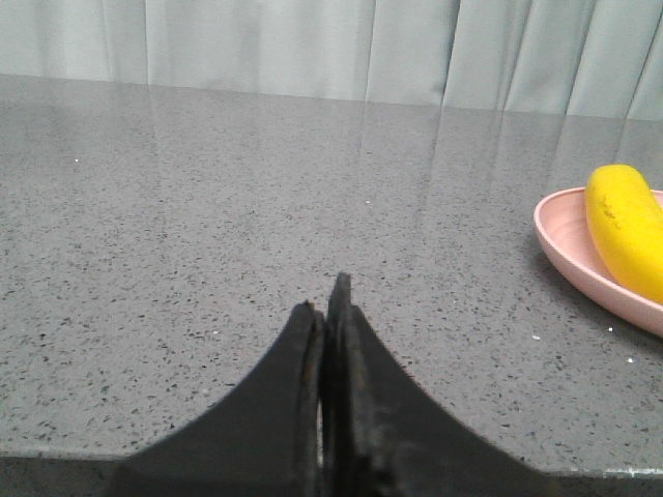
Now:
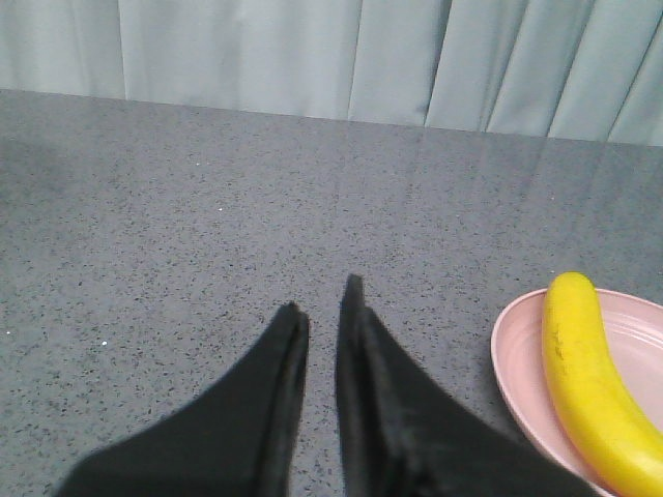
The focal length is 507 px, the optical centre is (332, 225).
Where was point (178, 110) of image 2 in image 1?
[199, 92]
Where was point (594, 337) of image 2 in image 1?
[645, 198]
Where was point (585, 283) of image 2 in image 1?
[627, 167]
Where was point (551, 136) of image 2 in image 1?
[570, 113]
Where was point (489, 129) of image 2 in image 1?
[507, 108]
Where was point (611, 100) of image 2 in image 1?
[627, 77]
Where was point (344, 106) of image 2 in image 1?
[361, 87]
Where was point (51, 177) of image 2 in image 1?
[74, 127]
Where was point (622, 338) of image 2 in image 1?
out of view
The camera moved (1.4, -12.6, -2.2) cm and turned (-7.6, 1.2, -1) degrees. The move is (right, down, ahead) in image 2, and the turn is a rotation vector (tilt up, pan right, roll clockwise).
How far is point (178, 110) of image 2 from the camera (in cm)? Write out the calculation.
Same point in image 1: (199, 92)
Lens distortion: small
Without the rotation = (199, 92) rotated by (7.6, -1.2, 1) degrees = (184, 13)
Disparity in y = 13 − 110 = -97 px
Pixels from centre = 13 − 225 = -212 px
Depth = (focal length × move down − pixels from centre × move ahead) ÷ disparity = (507 × (-12.6) − (-212) × (-2.2)) ÷ (-97) = (-6388.2 − 466.4) ÷ (-97) = -6854.6 ÷ (-97) = 70.7 cm
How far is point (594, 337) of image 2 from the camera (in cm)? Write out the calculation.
Same point in image 1: (645, 198)
Lens distortion: small
Without the rotation = (645, 198) rotated by (7.6, -1.2, 1) degrees = (636, 136)
Disparity in y = 136 − 337 = -201 px
Pixels from centre = 136 − 225 = -89 px
Depth = (focal length × move down − pixels from centre × move ahead) ÷ disparity = (507 × (-12.6) − (-89) × (-2.2)) ÷ (-201) = (-6388.2 − 195.8) ÷ (-201) = -6584 ÷ (-201) = 32.8 cm
